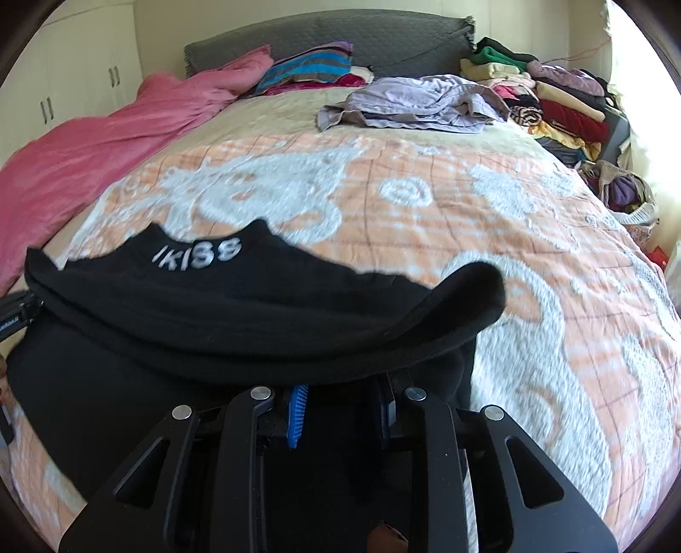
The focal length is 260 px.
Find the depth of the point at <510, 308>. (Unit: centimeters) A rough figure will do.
16
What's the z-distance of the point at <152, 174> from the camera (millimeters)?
370
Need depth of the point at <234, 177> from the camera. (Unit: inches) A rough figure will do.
13
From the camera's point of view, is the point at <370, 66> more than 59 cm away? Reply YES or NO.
YES
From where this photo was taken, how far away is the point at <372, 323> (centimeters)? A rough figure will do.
14
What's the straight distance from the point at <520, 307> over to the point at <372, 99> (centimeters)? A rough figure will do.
57
